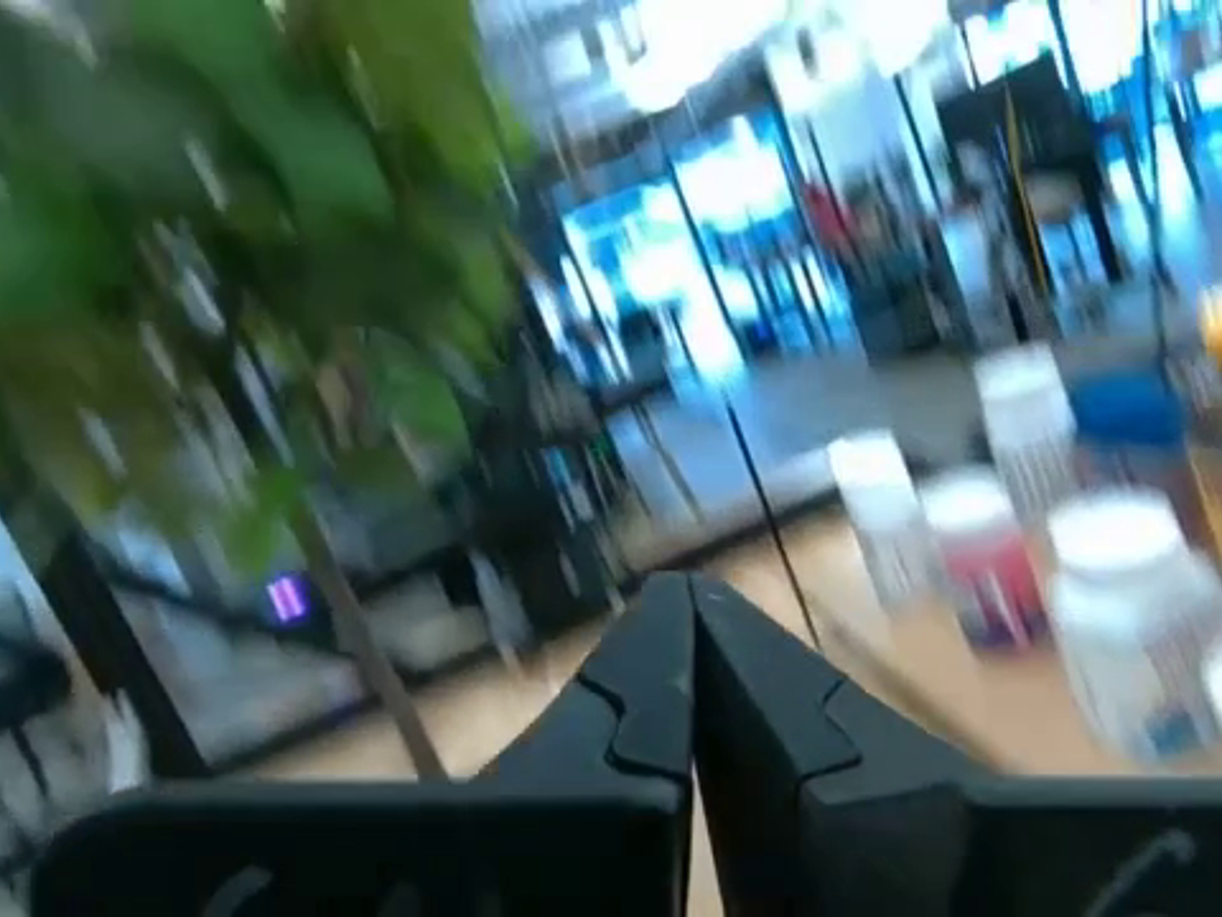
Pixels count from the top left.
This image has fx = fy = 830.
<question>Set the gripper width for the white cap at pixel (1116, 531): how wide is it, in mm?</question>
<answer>30 millimeters</answer>
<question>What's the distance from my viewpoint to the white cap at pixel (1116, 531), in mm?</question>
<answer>282 millimeters</answer>
